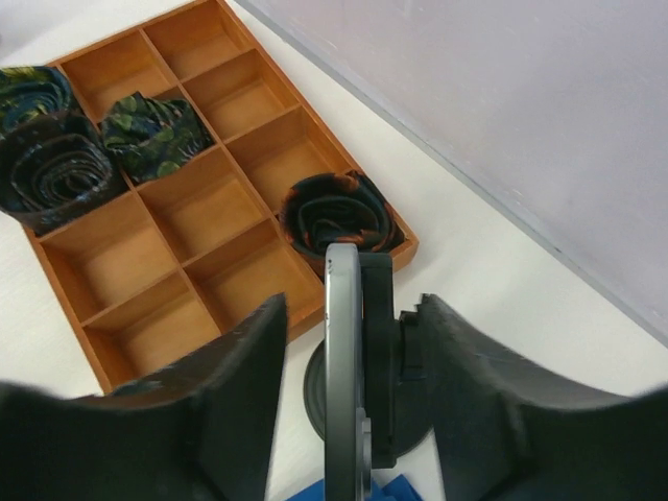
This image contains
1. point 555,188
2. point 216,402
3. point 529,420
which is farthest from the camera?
point 555,188

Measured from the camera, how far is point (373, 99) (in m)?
0.485

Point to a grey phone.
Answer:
(341, 356)

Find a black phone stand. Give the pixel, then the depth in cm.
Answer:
(379, 346), 14.5 cm

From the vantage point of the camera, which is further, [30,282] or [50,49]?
[50,49]

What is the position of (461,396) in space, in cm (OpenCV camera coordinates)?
(2.5, 2.8, 8.6)

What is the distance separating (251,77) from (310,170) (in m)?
0.125

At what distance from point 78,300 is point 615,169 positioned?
42.6cm

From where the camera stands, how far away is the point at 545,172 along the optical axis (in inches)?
14.79

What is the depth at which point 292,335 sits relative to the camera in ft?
1.228

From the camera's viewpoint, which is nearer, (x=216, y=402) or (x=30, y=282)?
(x=216, y=402)

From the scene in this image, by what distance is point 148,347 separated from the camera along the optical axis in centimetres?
38.5

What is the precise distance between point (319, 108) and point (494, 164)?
19.1 cm

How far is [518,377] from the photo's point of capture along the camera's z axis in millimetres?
78

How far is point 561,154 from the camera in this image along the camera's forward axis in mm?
348

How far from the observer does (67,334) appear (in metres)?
0.394

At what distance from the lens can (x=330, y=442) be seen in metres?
0.114

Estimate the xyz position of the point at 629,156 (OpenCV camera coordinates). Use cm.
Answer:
(20.7, -6.6, 30.2)

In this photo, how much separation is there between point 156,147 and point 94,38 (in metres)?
0.242
